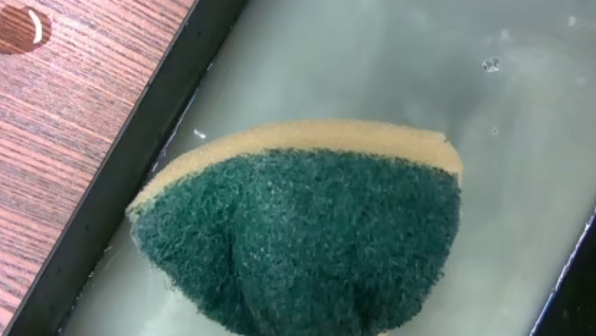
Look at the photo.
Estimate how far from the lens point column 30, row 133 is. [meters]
0.167 meters

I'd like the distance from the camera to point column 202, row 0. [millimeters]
134 millimeters

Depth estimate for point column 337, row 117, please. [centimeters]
18.1 centimeters

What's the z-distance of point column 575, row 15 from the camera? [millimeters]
195 millimeters

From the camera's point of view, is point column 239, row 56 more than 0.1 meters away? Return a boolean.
True

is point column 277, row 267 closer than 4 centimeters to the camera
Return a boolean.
False

